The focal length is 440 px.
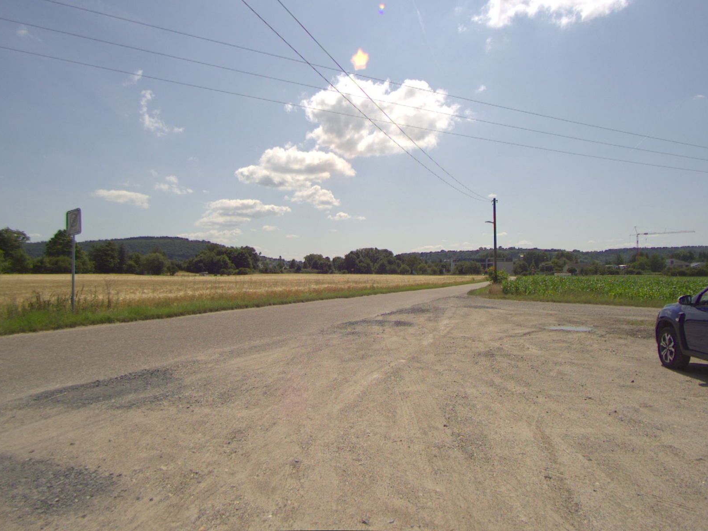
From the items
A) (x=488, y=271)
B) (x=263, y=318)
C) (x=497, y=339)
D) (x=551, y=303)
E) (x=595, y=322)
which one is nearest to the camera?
(x=497, y=339)

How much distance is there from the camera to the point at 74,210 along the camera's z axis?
11149 mm

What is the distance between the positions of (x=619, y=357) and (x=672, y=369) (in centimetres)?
107

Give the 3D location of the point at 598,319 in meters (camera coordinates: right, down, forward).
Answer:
(7.41, 1.58, 13.62)

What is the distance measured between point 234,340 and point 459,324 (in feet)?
21.0

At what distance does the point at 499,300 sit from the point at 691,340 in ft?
46.5

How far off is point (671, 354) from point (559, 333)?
3.25 m

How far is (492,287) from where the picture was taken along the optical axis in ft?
87.9

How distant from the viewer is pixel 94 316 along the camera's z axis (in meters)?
10.6

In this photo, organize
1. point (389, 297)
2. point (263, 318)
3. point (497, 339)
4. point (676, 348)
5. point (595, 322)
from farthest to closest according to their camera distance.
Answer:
1. point (389, 297)
2. point (595, 322)
3. point (263, 318)
4. point (497, 339)
5. point (676, 348)

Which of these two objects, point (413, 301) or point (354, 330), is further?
point (413, 301)

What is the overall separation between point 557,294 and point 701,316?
16044 millimetres

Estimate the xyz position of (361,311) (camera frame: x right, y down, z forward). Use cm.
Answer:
(25, 153, 1496)

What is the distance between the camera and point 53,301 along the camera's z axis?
10.8m

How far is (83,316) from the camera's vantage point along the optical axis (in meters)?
10.4

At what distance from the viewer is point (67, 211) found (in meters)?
11.3

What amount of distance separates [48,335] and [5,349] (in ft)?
5.10

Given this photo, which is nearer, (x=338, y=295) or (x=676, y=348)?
(x=676, y=348)

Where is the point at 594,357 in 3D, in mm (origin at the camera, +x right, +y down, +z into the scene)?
(4312, 1592, 8064)

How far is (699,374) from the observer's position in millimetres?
6855

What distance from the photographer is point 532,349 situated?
8.70 meters

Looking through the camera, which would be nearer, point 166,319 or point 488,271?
point 166,319

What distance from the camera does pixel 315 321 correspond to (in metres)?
11.7
